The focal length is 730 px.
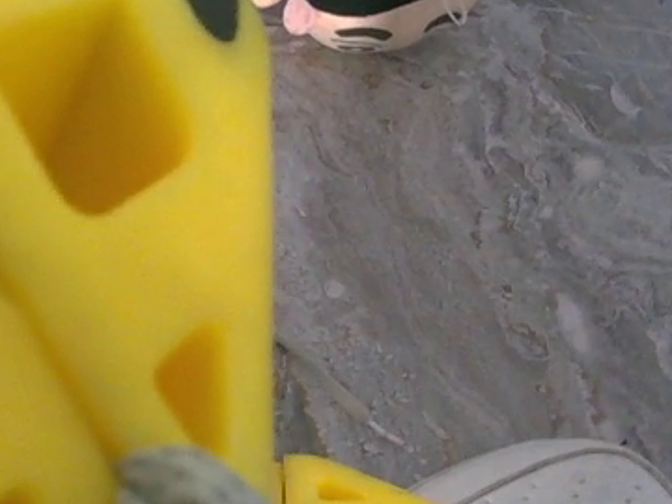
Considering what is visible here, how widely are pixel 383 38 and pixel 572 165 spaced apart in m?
0.133

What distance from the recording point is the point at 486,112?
455mm

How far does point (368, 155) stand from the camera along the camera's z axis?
1.394 feet

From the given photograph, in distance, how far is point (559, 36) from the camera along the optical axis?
1.672 ft

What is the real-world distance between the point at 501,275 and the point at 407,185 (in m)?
0.074

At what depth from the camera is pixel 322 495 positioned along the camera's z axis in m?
0.082

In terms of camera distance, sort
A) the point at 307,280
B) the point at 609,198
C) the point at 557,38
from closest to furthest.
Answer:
the point at 307,280 → the point at 609,198 → the point at 557,38

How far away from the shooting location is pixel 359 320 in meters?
0.353

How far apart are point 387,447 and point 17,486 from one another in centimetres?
29.5

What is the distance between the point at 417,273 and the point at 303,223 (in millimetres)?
66

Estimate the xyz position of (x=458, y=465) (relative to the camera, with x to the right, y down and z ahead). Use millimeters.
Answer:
(45, 80, 282)

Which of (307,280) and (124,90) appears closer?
(124,90)

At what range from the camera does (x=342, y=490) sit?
0.083m

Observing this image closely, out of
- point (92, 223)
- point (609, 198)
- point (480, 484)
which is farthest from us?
point (609, 198)

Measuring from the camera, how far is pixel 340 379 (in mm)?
332

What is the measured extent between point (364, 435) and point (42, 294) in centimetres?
29.5

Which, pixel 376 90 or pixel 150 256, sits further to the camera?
pixel 376 90

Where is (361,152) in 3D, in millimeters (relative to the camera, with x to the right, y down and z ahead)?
(14, -58, 426)

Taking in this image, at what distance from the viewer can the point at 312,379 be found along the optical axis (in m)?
0.331

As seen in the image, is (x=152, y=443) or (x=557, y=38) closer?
(x=152, y=443)

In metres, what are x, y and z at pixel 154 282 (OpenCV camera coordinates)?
(-0.009, 0.002, 0.037)

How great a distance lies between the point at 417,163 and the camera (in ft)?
1.387
